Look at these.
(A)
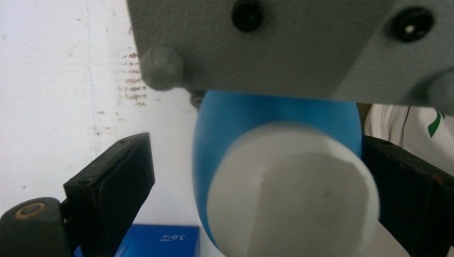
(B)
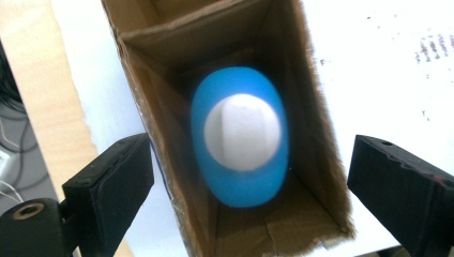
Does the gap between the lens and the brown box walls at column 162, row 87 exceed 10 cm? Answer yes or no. yes
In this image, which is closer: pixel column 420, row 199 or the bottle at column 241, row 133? pixel column 420, row 199
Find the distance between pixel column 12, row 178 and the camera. around 97.9 cm
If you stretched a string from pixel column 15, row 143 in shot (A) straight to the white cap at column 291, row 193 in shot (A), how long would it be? around 43.3 cm
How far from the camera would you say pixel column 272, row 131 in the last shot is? around 9.7 cm
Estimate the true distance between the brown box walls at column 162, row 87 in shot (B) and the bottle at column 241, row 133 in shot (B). around 10.2 cm
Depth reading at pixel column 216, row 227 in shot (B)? around 19.5 cm
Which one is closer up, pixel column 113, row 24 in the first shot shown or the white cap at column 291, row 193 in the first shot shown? the white cap at column 291, row 193 in the first shot shown
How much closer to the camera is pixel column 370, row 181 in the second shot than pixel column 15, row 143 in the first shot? 25.7 cm
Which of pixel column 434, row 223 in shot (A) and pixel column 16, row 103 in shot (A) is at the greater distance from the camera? pixel column 16, row 103 in shot (A)
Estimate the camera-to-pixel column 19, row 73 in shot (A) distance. around 32.1 cm
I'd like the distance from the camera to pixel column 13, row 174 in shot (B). around 97.7 cm
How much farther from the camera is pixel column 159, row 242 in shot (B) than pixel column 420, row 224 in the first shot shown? 24.0 cm
